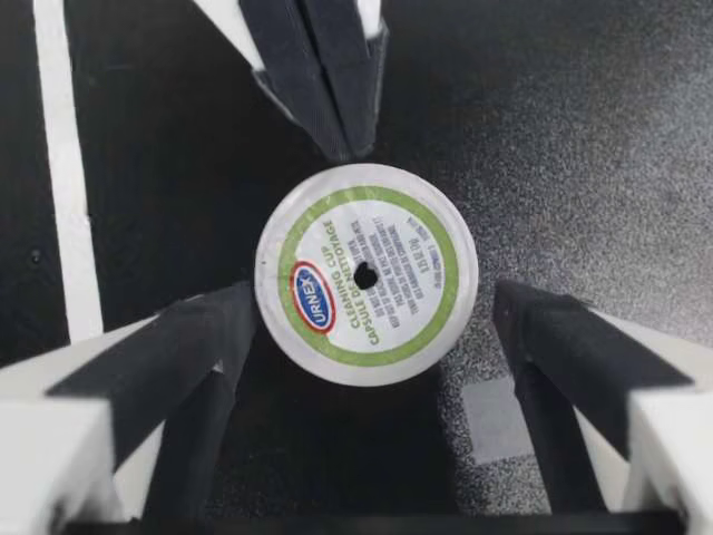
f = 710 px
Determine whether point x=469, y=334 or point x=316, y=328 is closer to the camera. point x=316, y=328
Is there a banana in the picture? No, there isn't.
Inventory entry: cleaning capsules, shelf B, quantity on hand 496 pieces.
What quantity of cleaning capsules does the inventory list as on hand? 496 pieces
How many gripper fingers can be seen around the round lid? There are three gripper fingers.
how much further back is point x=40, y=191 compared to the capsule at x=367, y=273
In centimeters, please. around 3.5 cm
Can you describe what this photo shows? A three-fingered black and white gripper is positioned around a round Urnex cleaning cup with a white and green lid, on a dark surface.
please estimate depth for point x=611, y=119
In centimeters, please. around 19.9 cm
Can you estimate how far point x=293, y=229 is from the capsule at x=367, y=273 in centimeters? around 1.9 cm
